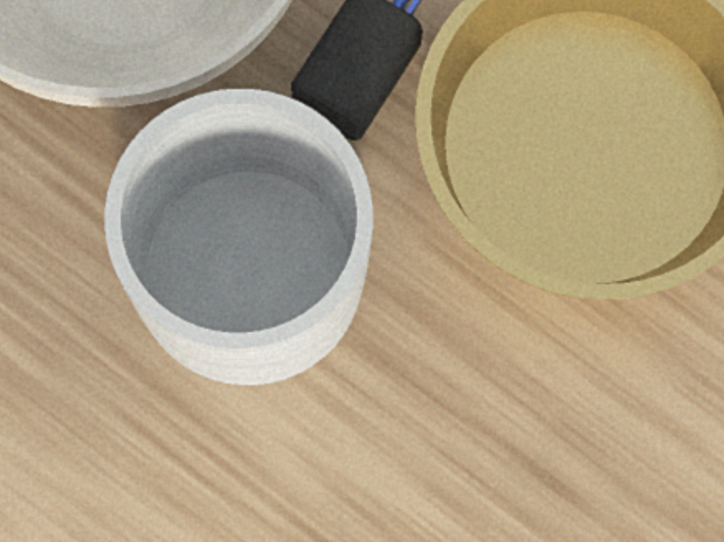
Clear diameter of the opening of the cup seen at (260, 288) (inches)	3
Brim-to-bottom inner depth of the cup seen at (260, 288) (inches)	3
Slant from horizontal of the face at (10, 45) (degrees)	51
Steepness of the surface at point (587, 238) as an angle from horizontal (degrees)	0
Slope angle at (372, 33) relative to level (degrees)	0
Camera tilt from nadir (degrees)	13
